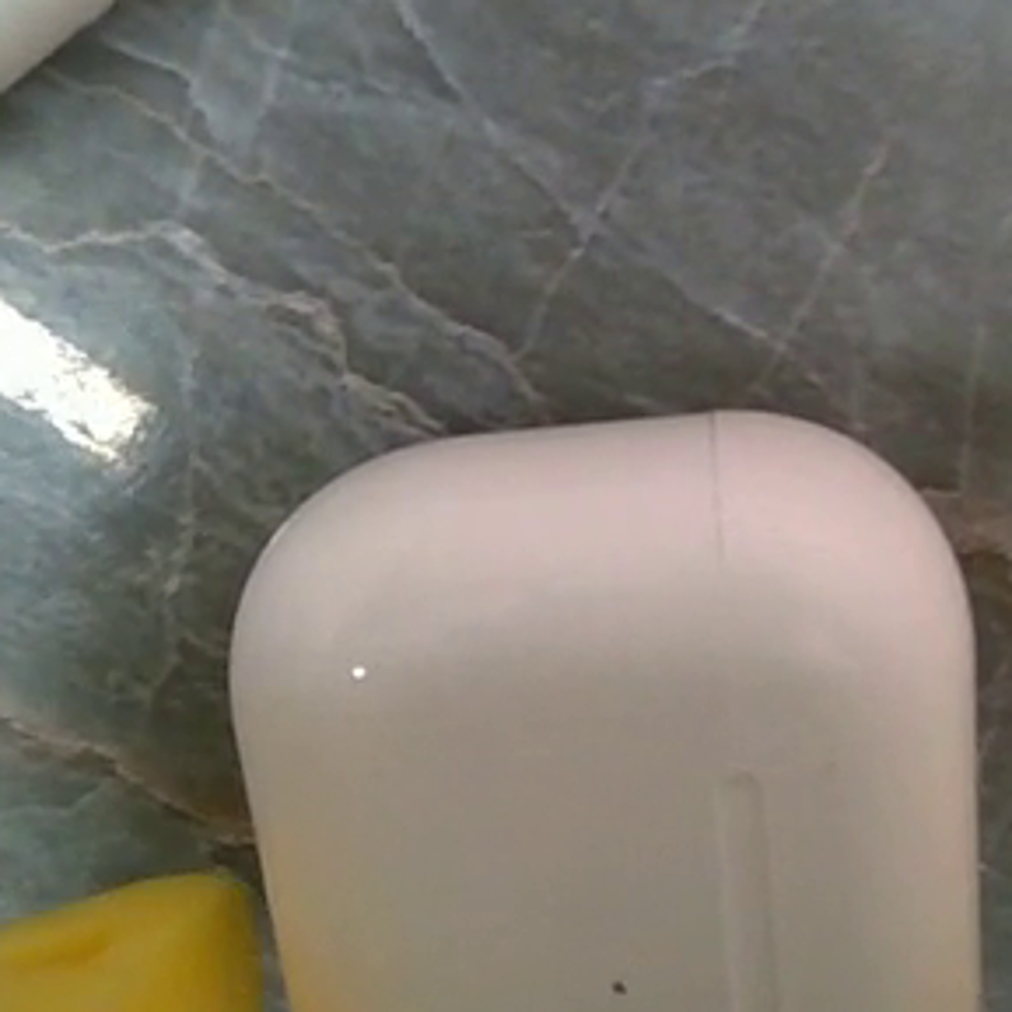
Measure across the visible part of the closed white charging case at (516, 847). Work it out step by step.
True size: about 4.3 cm
Opposite edges: (260, 853), (974, 838)
Size in the image = sqrt((974 - 260)^2 + (853 - 838)^2) = 714 px
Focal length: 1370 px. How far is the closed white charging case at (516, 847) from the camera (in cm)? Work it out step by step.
Depth = focal length * true size / size in the image = 1370 * 4.3 / 714 = 8.3 cm
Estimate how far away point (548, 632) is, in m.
0.077
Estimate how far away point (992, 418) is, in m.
0.092
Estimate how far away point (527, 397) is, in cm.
9.0
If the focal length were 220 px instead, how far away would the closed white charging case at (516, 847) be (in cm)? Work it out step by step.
Depth = focal length * true size / size in the image = 220 * 4.3 / 714 = 1.3 cm
